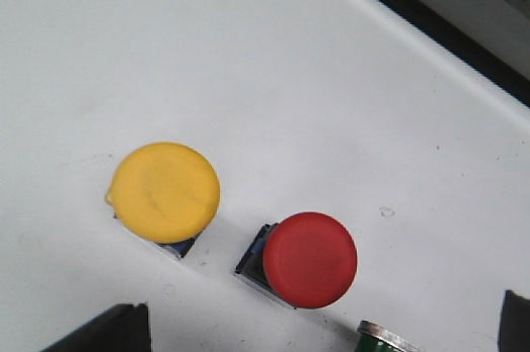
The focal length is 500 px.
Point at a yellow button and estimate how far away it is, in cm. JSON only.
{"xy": [164, 191], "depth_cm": 18.2}
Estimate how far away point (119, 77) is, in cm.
25.7
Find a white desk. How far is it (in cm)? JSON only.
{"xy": [405, 121], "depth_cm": 30.5}
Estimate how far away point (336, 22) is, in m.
0.302
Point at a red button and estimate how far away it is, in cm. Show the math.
Pixel: (309, 259)
Edge pixels: (280, 298), (329, 217)
Size in the image = √((329 − 280)² + (298 − 217)²) = 95 px
Physical size ≈ 3.8 cm
Depth = focal length × physical size / size in the image = 500 × 3.8 / 95 = 20.0 cm
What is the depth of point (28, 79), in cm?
24.4
